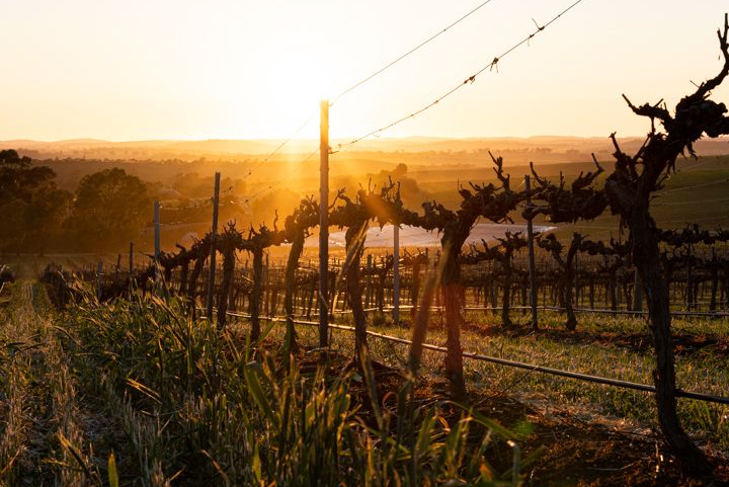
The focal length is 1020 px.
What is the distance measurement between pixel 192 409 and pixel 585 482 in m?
2.95

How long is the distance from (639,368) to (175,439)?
6330mm

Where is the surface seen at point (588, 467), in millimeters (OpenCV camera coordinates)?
(1449, 1446, 6475)

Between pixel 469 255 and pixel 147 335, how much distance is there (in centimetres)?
946

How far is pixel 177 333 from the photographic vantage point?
9.65 m

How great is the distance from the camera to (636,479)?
597cm

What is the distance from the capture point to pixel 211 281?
23.0m

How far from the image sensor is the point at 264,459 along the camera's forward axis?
4299mm

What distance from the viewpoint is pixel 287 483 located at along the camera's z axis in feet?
12.6

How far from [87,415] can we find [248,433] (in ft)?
16.0

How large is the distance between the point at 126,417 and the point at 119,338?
446 cm

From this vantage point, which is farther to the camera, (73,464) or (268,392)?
(73,464)

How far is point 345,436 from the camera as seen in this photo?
419 centimetres

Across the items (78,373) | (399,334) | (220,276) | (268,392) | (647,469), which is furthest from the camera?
(220,276)

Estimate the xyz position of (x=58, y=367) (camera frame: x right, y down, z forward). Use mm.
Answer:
(-3908, 1585, 13219)

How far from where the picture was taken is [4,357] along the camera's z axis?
8812mm

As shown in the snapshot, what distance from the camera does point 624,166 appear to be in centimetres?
705

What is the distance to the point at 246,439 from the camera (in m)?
4.66

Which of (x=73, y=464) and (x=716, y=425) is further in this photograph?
(x=716, y=425)

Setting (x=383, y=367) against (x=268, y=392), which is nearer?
(x=268, y=392)

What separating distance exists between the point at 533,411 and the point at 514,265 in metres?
34.0

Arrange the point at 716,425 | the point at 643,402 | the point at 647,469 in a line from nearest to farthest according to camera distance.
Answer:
the point at 647,469
the point at 716,425
the point at 643,402

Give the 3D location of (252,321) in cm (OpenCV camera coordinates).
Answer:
(-193, 136, 1778)
